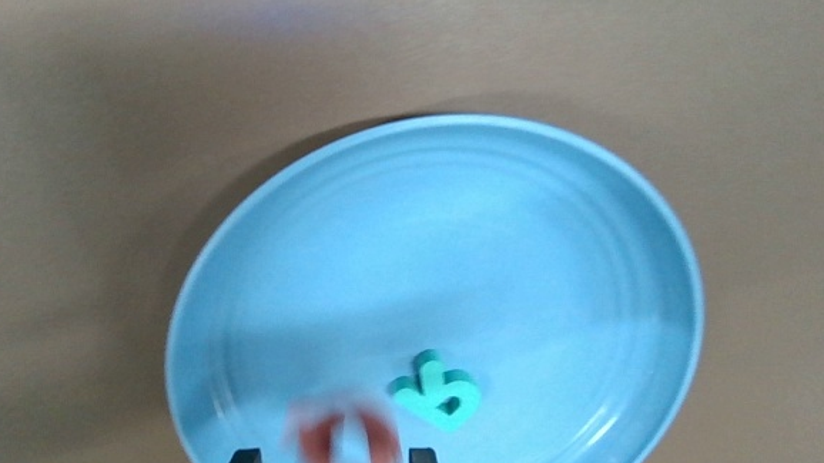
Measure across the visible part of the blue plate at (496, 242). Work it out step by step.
Real size ≈ 19.3 cm
Edge pixels: (168, 398), (698, 272)
Apparent size = √((698 − 168)² + (398 − 272)²) = 545 px
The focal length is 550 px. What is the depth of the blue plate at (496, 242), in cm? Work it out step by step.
Depth = focal length × real size / apparent size = 550 × 19.3 / 545 = 19.5 cm
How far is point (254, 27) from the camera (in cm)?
16.9
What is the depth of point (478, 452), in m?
0.245
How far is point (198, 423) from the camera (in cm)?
20.7
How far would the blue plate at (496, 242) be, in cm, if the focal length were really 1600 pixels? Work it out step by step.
Depth = focal length × real size / apparent size = 1600 × 19.3 / 545 = 56.7 cm
